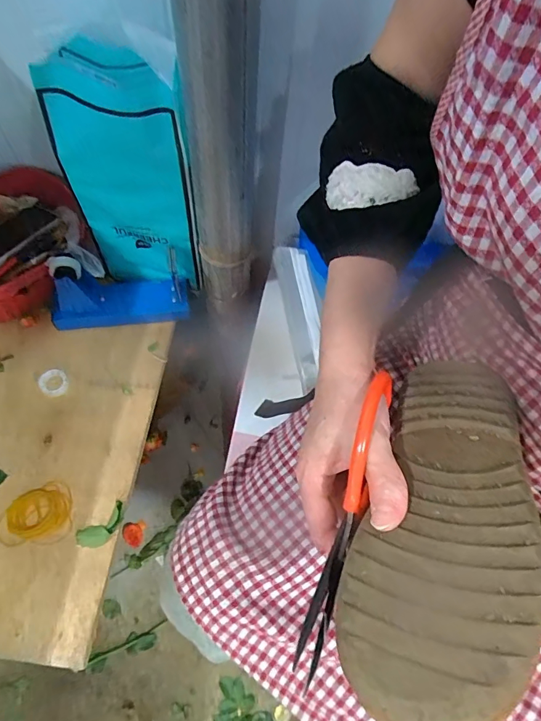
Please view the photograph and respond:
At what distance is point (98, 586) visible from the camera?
513mm

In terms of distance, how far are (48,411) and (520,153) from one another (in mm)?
617

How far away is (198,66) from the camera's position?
366 mm

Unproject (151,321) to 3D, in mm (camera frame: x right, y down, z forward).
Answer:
(-186, -61, 663)

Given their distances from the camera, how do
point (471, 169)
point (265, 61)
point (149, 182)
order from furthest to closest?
point (149, 182)
point (265, 61)
point (471, 169)

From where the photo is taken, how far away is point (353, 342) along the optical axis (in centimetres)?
29.3

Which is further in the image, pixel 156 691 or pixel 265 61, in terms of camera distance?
pixel 156 691

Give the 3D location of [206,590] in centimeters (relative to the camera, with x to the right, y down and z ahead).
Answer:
(-5.5, 19.6, 36.3)

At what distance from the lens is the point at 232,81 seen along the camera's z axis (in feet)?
1.284

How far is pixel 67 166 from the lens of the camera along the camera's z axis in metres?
0.502

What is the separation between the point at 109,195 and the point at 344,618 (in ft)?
1.687

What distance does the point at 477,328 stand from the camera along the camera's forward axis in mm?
323

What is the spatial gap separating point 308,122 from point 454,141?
14.77 inches

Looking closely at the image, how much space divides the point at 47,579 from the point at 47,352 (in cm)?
30.6

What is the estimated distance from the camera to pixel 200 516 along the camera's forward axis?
39.9 centimetres

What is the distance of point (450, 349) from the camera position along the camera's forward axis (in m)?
0.356

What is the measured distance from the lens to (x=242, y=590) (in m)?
0.361

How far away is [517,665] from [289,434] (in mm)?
267

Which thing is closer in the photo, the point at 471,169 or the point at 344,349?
the point at 471,169

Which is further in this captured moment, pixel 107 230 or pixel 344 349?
pixel 107 230

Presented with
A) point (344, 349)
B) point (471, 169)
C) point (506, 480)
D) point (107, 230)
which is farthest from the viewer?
point (107, 230)

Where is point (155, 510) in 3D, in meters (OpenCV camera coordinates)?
(-0.230, 0.300, 0.848)
